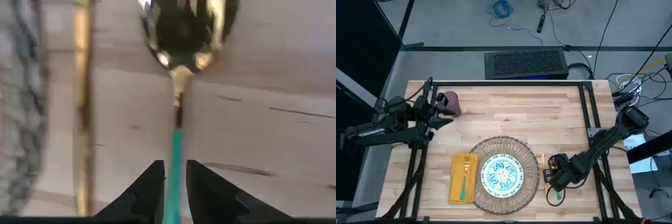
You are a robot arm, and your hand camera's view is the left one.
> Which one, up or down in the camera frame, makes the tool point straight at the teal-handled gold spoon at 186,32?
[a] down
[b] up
b
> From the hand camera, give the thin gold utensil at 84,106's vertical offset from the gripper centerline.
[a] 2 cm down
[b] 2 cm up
b
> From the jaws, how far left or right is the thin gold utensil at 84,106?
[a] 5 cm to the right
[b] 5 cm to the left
b
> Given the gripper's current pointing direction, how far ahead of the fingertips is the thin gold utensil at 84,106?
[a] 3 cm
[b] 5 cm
a
